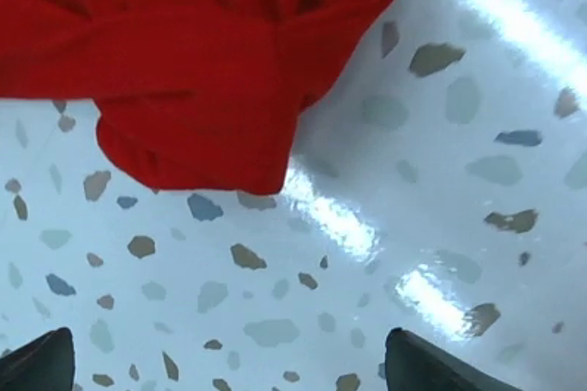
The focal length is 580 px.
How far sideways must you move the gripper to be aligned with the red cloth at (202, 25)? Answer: 0.9 centimetres to the left
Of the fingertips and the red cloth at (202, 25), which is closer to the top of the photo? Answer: the red cloth at (202, 25)
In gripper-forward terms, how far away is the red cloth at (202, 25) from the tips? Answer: 11.2 centimetres
